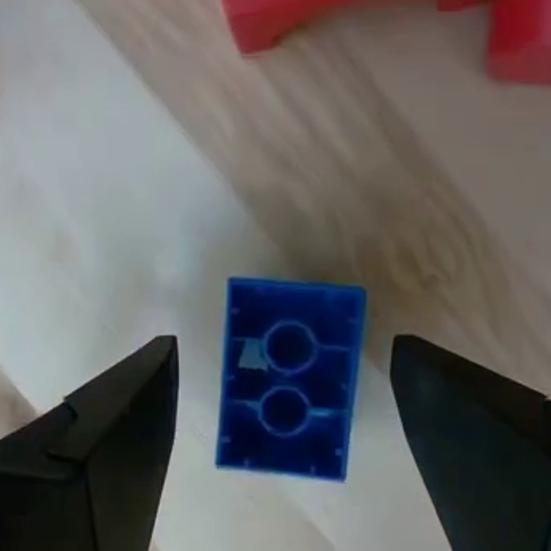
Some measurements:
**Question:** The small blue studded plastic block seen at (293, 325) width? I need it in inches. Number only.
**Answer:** 1.2

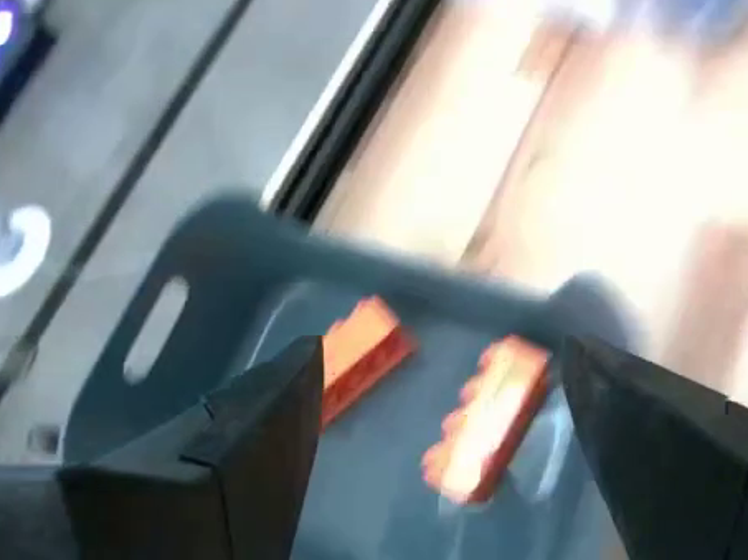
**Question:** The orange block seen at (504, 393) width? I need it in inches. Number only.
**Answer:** 1.1

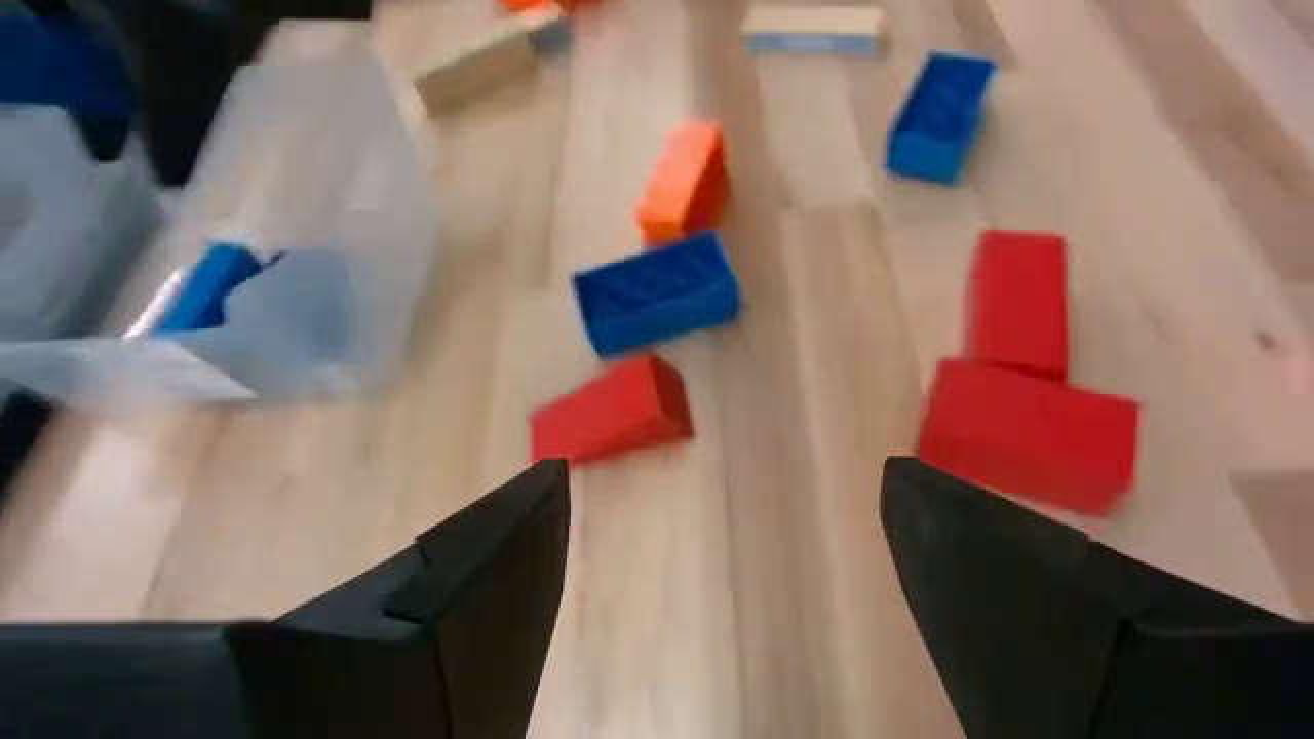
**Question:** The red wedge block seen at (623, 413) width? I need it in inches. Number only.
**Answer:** 1.2

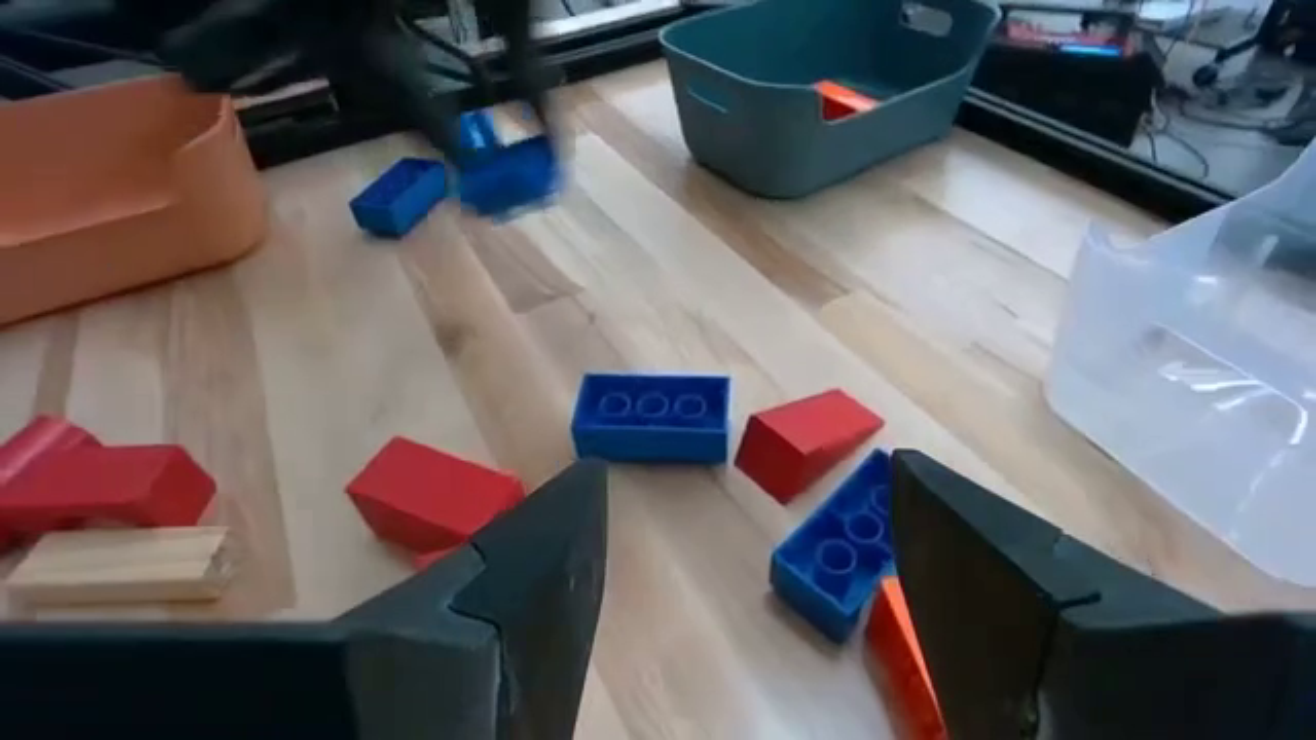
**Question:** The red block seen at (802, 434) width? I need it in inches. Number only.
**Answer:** 1.3

